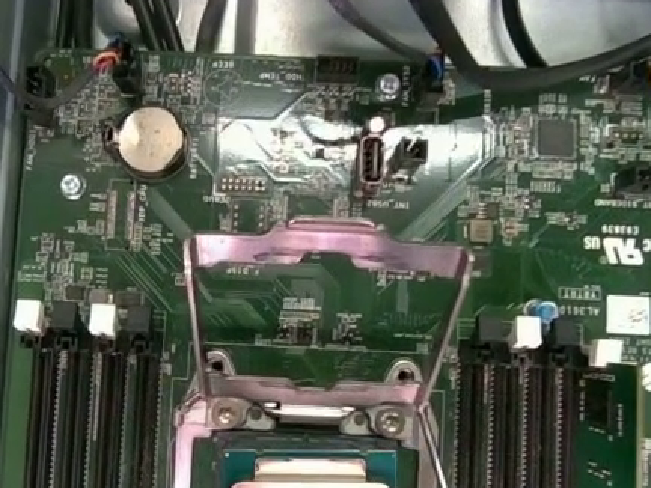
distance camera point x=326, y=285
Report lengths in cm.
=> 17.8cm
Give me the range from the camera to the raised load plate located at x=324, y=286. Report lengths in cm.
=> 17.7cm
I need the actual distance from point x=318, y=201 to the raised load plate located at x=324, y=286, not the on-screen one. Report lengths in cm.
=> 2.6cm
